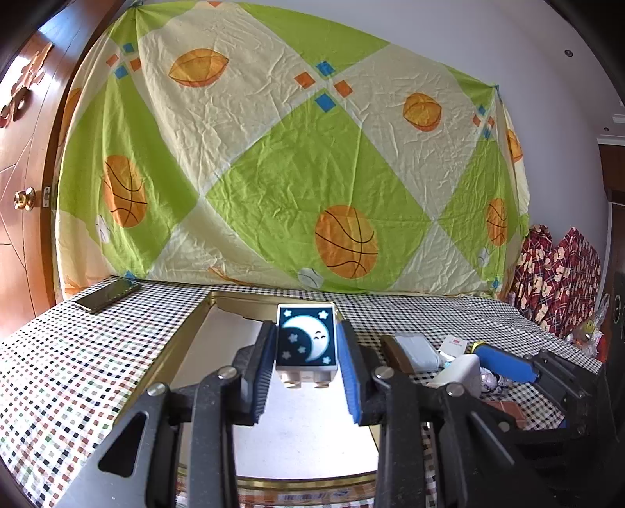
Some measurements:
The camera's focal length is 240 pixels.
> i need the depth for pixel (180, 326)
22.6 centimeters
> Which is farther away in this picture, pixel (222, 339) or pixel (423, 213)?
pixel (423, 213)
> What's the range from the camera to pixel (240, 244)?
48.9 centimeters
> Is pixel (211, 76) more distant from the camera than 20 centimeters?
yes
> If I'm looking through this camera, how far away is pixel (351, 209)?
49.3 centimeters
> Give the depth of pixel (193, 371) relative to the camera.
22.0 centimeters
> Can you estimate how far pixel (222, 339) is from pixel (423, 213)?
51.8 centimeters
